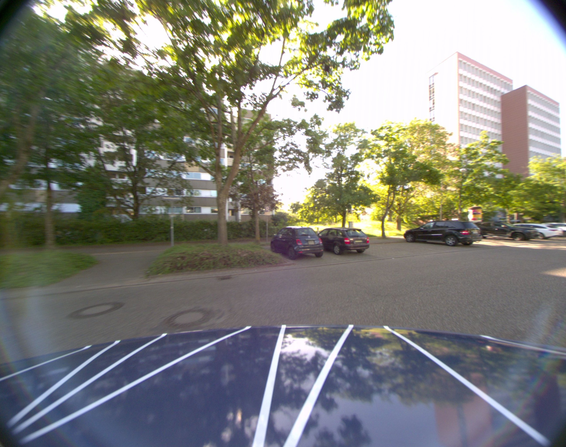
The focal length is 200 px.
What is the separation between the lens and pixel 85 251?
12.6 m

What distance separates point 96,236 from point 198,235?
649cm

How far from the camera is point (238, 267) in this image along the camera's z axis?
741cm

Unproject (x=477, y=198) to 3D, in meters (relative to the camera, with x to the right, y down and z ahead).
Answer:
(21.84, -3.05, 22.47)

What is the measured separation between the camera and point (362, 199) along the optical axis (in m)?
17.1

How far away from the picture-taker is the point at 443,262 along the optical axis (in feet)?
28.8

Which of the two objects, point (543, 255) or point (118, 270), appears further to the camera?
point (543, 255)

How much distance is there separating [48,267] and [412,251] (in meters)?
16.3

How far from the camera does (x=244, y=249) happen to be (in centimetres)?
897

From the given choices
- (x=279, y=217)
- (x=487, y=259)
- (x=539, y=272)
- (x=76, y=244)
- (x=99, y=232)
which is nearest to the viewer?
(x=539, y=272)

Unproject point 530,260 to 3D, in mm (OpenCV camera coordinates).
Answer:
(10898, 1529, 8801)

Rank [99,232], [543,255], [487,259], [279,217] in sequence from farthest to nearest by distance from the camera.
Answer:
[279,217] > [99,232] > [543,255] > [487,259]

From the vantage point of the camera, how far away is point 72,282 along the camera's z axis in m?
6.26

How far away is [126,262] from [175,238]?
6294 millimetres

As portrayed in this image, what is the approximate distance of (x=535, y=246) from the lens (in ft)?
46.6

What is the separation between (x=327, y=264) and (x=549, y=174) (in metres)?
31.8

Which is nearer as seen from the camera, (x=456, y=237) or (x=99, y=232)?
(x=456, y=237)

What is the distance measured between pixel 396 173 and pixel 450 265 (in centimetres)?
999

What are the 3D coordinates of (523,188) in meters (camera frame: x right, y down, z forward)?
(28.49, -4.40, 23.60)

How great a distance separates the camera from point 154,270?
21.7 ft

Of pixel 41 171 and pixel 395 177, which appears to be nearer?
pixel 41 171

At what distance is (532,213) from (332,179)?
154ft

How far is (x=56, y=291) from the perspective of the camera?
18.2 feet
